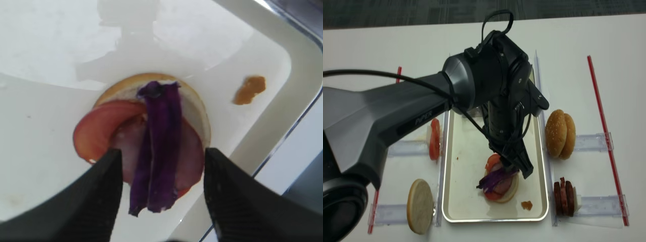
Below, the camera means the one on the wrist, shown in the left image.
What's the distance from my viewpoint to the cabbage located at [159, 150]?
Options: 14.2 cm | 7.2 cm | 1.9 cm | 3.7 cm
14.2 cm
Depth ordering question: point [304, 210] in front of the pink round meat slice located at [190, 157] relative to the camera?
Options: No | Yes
Yes
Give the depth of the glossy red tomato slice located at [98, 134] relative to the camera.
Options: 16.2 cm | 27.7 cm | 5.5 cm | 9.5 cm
16.2 cm
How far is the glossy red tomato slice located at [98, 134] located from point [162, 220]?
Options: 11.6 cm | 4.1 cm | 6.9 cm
11.6 cm
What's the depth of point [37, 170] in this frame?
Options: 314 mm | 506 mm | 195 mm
195 mm
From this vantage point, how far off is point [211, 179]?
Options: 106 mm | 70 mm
106 mm
